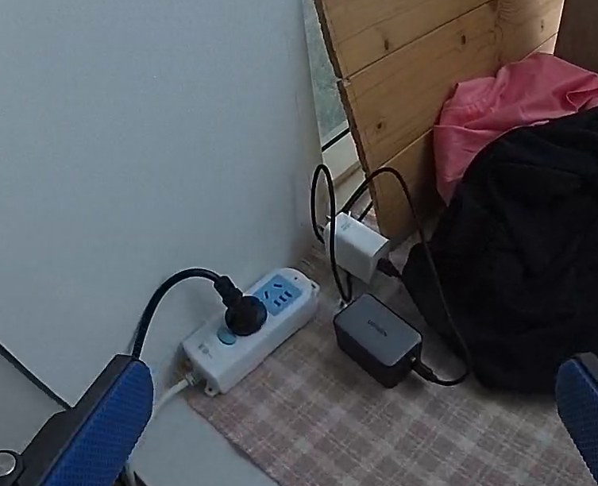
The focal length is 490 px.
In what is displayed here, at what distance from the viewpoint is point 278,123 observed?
35.9 centimetres

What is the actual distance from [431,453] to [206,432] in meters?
0.17

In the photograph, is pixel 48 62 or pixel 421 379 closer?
pixel 48 62

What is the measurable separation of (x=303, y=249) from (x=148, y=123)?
213 millimetres

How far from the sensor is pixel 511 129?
374 mm

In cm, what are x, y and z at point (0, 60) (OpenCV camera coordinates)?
(-15.1, -8.5, 19.6)

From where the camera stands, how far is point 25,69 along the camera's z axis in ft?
0.69

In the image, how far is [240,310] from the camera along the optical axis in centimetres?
38.2

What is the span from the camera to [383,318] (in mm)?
366

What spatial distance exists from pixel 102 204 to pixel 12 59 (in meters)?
0.11

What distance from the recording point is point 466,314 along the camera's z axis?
1.203 feet

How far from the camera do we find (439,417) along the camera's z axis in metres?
0.34

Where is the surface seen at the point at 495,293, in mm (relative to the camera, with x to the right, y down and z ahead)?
(150, 41, 353)

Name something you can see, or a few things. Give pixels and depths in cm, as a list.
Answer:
- white charger [359, 248]: 40.5 cm
- black adapter [379, 339]: 35.5 cm
- pink garment [514, 113]: 39.8 cm
- crumpled black garment [545, 264]: 35.3 cm
- white power strip [231, 364]: 37.2 cm
- checked pink cloth [442, 478]: 30.5 cm

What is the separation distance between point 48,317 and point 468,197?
32.6cm

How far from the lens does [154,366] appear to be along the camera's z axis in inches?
14.71

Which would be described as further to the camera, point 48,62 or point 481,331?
point 481,331
